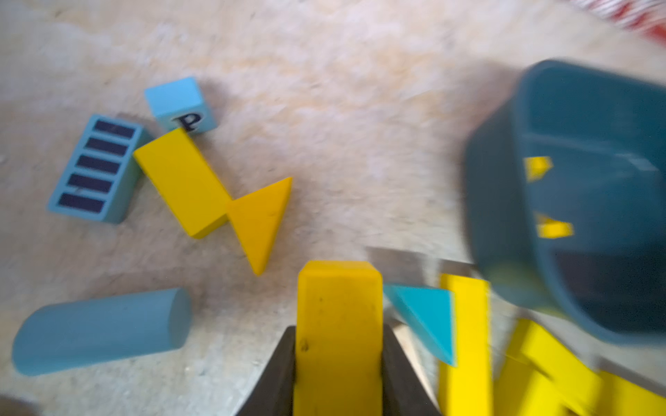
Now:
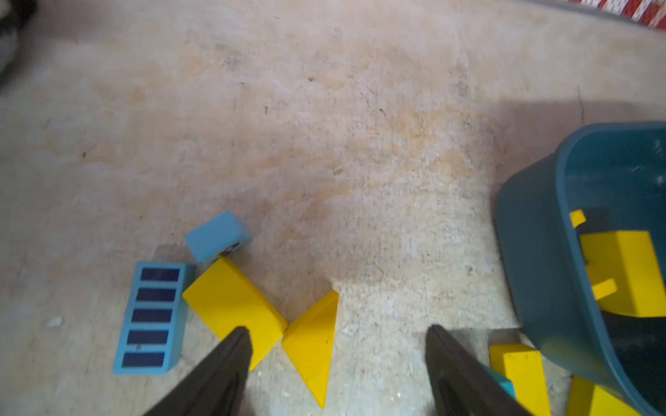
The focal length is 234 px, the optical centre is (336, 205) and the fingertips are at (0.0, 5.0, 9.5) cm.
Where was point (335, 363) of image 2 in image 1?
[282, 257]
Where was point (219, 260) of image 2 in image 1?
[177, 129]
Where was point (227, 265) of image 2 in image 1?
[184, 137]
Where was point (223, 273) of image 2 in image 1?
[179, 142]
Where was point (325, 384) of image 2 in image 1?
[264, 253]
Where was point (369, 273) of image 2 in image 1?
[330, 183]
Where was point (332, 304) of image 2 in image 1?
[284, 186]
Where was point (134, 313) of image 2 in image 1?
[80, 159]
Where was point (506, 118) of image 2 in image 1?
[487, 77]
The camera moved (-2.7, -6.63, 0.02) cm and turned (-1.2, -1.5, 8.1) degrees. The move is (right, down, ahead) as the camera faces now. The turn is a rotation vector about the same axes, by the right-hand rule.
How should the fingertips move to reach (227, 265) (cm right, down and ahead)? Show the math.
In image 1: (184, 137)
Lens distortion: small
Corrected for the turn = (184, 137) rotated by (1.2, 1.5, -8.1) degrees = (184, 154)
Disparity in y = 154 - 265 = -111 px
Pixels from centre = 154 - 205 = -51 px
Depth = (focal length · move down - pixels from centre · move ahead) / disparity = (234 · (-6.63) - (-51) · 0.02) / (-111) = (-1551.42 - (-1.02)) / (-111) = -1550.4 / (-111) = 14.0 cm
Right of the camera ≈ -6.6 cm
Down from the camera ≈ 3.4 cm
Offset = (right, down, depth) - fingertips = (-6.6, 3.4, 14.0) - (0.0, 5.0, 9.5) = (-6.6, -1.6, 4.5) cm
If I closed now, would that point be between the fingertips? no
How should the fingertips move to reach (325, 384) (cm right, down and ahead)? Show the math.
In image 1: (264, 253)
Lens distortion: small
Corrected for the turn = (264, 253) rotated by (1.2, 1.5, -8.1) degrees = (278, 257)
Disparity in y = 257 - 384 = -127 px
Pixels from centre = 257 - 205 = 52 px
Depth = (focal length · move down - pixels from centre · move ahead) / disparity = (234 · (-6.63) - 52 · 0.02) / (-127) = (-1551.42 - 1.04) / (-127) = -1552.46 / (-127) = 12.2 cm
Right of the camera ≈ -0.6 cm
Down from the camera ≈ 8.7 cm
Offset = (right, down, depth) - fingertips = (-0.6, 8.7, 12.2) - (0.0, 5.0, 9.5) = (-0.6, 3.7, 2.7) cm
If I closed now, would that point be between the fingertips? no
